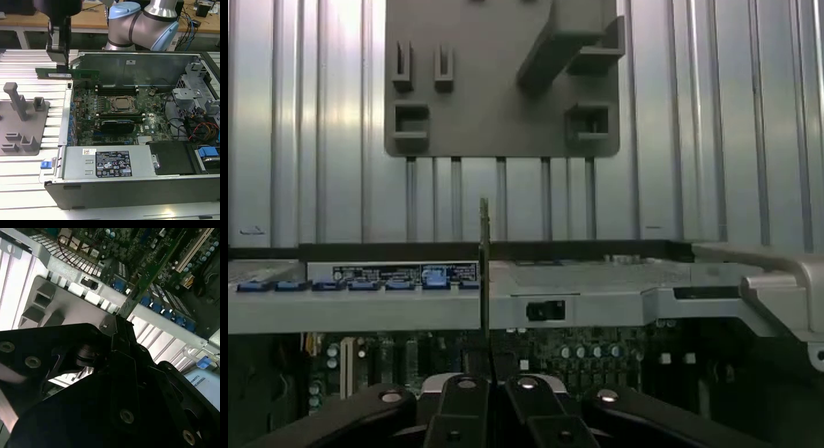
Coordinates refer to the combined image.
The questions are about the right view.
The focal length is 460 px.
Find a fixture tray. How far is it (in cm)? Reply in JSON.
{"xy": [495, 111], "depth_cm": 40.4}
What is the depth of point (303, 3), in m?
0.412
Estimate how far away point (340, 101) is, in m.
0.408
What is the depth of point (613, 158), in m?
0.410
